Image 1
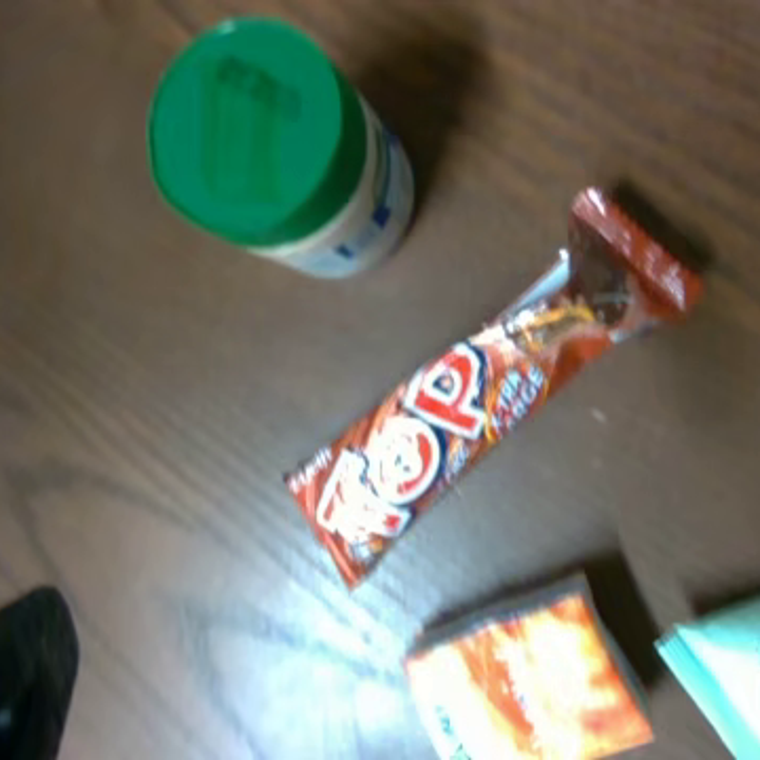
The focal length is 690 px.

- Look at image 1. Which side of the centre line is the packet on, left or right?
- right
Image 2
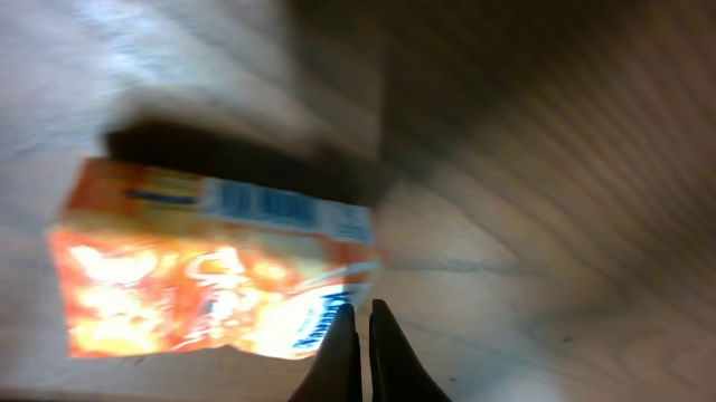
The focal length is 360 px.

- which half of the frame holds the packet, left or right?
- left
